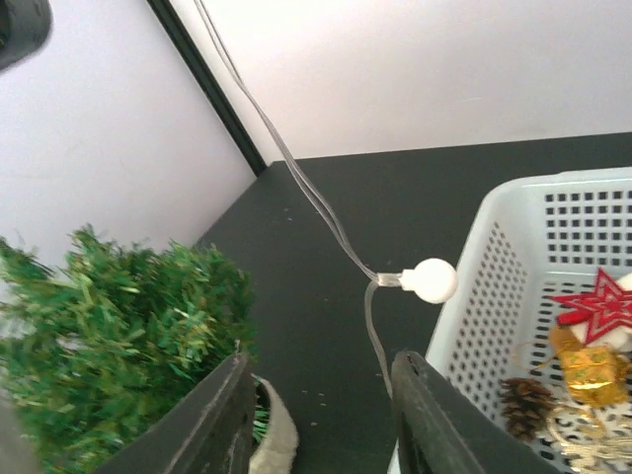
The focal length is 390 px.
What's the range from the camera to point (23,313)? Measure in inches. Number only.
10.0
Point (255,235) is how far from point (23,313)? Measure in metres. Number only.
0.501
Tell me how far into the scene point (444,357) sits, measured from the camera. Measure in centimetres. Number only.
28.1
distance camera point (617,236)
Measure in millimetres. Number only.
355
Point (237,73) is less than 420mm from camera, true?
no
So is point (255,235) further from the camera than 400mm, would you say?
yes
